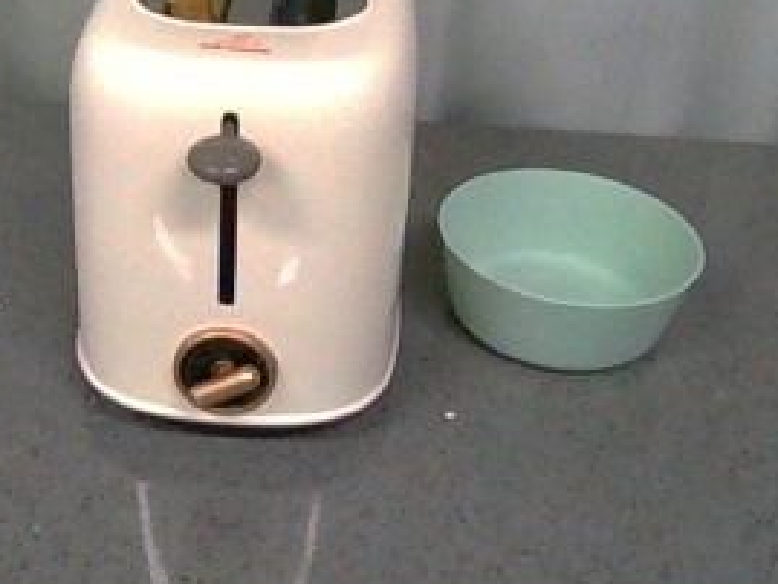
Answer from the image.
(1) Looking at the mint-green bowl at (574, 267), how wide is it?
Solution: about 11.6 cm
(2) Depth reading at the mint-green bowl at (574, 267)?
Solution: about 58.2 cm
